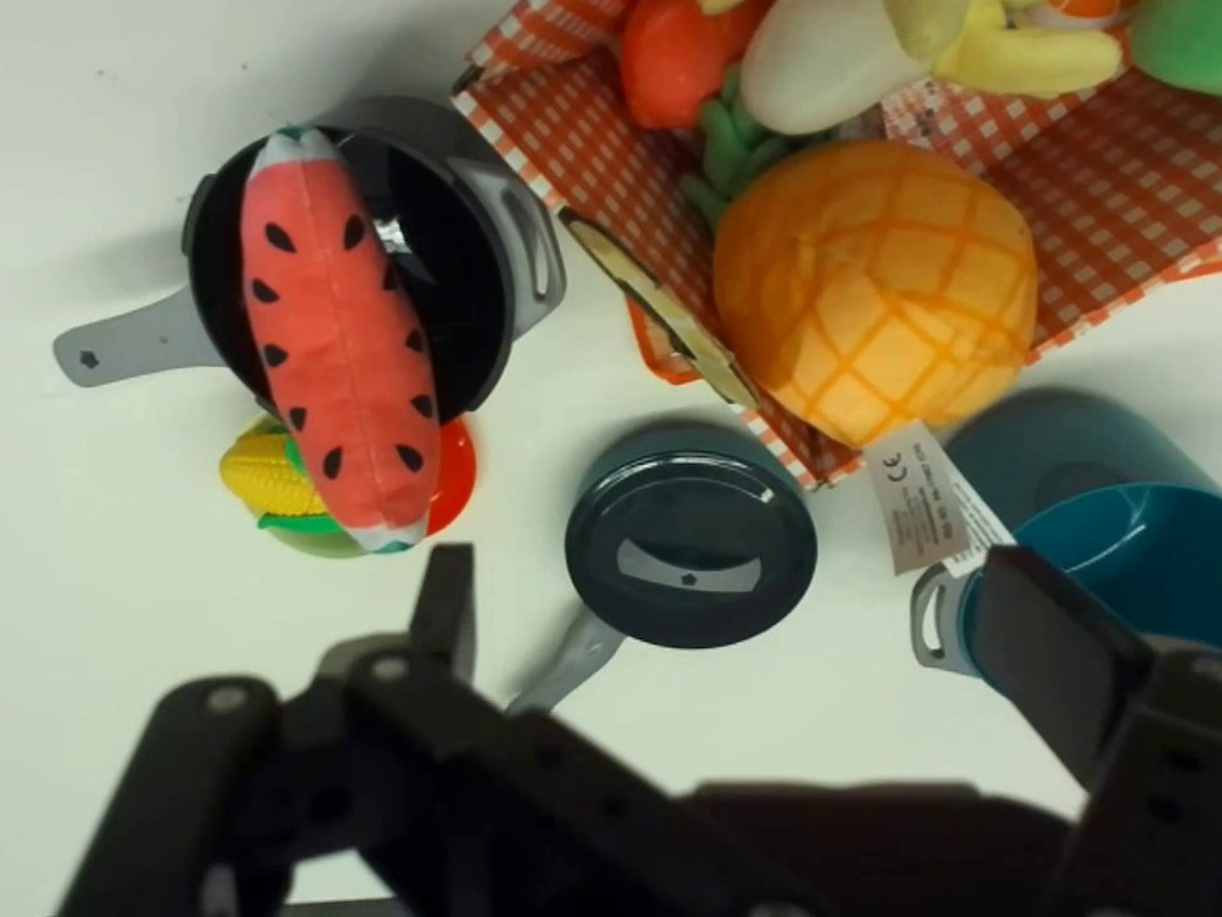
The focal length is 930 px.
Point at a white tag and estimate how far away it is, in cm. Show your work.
Position in the image: (945, 526)
Endpoints: (877, 442), (967, 574)
Size in pixels = sqrt((967 - 877)**2 + (574 - 442)**2) = 160 px
True size ~ 4.5 cm
Distance from the camera = focal length * true size / size in pixels = 930 * 4.5 / 160 = 26.2 cm
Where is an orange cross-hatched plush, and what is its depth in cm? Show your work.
Position in the image: (876, 269)
Endpoints: (839, 144), (913, 419)
Size in pixels = sqrt((913 - 839)**2 + (419 - 144)**2) = 285 px
True size ~ 8.2 cm
Distance from the camera = focal length * true size / size in pixels = 930 * 8.2 / 285 = 26.8 cm
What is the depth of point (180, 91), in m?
0.371
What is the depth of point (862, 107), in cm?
26.0
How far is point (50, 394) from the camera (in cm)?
45.3
